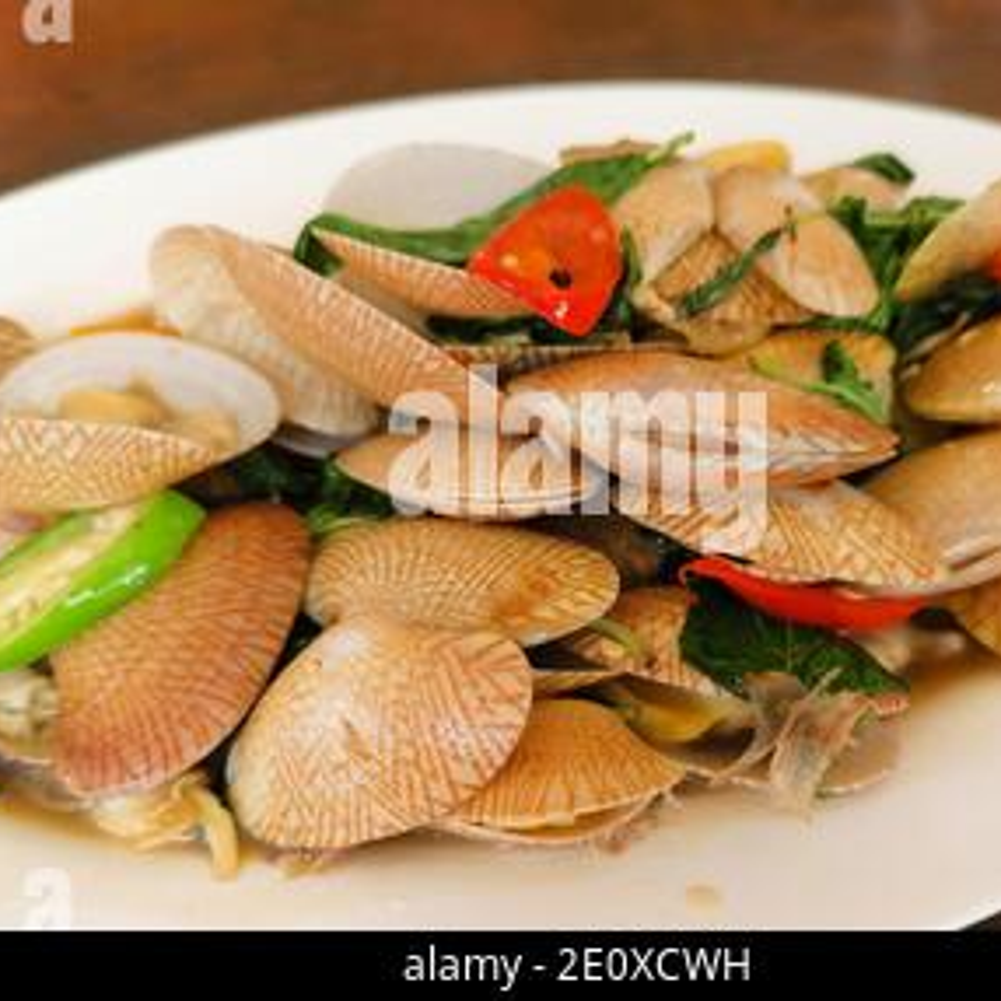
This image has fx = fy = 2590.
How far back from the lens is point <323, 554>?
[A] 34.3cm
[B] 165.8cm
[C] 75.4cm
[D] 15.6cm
A
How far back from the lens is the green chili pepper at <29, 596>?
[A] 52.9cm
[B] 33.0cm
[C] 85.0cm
B
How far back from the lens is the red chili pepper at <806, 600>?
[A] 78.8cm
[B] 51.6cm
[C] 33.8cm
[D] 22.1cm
C
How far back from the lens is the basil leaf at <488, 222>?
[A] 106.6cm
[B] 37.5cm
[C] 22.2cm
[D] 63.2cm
B
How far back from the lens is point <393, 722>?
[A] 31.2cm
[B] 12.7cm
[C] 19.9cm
A
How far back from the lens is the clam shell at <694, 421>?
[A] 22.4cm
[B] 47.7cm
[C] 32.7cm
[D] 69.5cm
C
